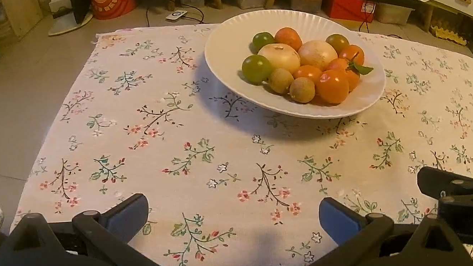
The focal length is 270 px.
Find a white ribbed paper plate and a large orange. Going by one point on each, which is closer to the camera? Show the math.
White ribbed paper plate: pixel (228, 42), depth ~ 31.1 cm
Large orange: pixel (332, 86), depth ~ 23.7 cm
Comparison: 23.7 < 31.1
Answer: large orange
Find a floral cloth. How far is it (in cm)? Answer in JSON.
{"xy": [234, 178], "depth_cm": 23.3}
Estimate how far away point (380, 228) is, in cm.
8.1
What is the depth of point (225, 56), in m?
0.293
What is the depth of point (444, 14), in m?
1.016
